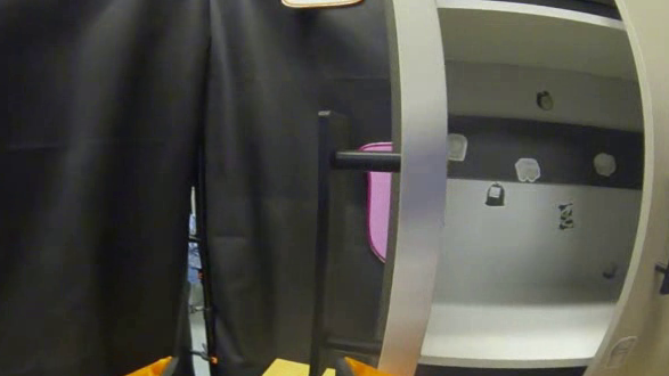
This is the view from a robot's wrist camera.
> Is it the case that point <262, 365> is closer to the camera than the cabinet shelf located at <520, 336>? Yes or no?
no
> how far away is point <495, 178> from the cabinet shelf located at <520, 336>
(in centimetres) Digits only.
29.9
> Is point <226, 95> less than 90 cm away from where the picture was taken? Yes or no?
yes
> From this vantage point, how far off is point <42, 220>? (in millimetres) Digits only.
370
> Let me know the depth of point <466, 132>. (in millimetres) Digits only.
588
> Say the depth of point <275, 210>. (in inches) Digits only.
28.6
